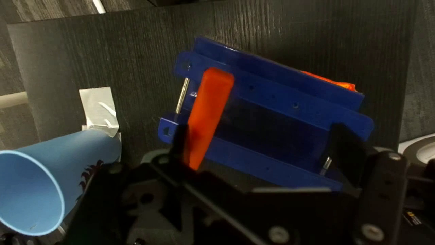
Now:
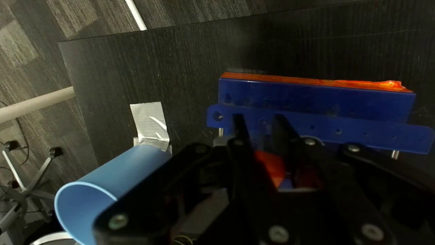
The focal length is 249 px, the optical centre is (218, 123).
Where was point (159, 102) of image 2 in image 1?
[108, 88]
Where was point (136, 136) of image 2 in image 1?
[84, 124]
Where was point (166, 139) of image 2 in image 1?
[115, 126]
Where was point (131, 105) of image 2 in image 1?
[80, 91]
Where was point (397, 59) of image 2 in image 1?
[324, 46]
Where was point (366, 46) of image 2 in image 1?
[296, 33]
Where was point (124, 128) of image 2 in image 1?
[73, 115]
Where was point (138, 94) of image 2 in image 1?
[87, 79]
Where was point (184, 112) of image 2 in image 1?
[134, 97]
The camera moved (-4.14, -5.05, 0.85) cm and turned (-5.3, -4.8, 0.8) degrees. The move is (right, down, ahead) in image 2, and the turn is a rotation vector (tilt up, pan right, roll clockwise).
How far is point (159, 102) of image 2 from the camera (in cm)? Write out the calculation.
Same point in image 1: (108, 88)
Lens distortion: small
Without the rotation = (108, 88) rotated by (5.3, 4.8, -0.8) degrees = (130, 67)
Shift in y = 67 − 102 = -35 px
Pixels from centre = 67 − 123 = -56 px
Depth = (focal length × move down − pixels from centre × move ahead) / shift = (249 × (-5.05) − (-56) × 0.85) / (-35) = (-1257.45 − (-47.6)) / (-35) = -1209.85 / (-35) = 34.6 cm
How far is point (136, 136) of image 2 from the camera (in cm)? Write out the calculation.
Same point in image 1: (84, 124)
Lens distortion: small
Without the rotation = (84, 124) rotated by (5.3, 4.8, -0.8) degrees = (109, 103)
Shift in y = 103 − 136 = -33 px
Pixels from centre = 103 − 123 = -20 px
Depth = (focal length × move down − pixels from centre × move ahead) / shift = (249 × (-5.05) − (-20) × 0.85) / (-33) = (-1257.45 − (-17)) / (-33) = -1240.45 / (-33) = 37.6 cm
